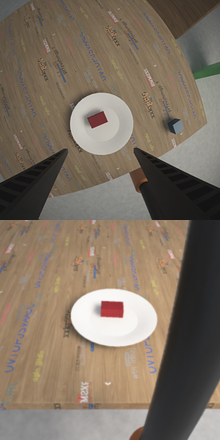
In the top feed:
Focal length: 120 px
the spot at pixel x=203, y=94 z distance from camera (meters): 1.269
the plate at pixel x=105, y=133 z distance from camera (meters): 0.441
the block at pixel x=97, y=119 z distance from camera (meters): 0.410
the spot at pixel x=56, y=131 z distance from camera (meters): 0.432
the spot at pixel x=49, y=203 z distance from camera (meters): 1.205
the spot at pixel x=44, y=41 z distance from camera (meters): 0.407
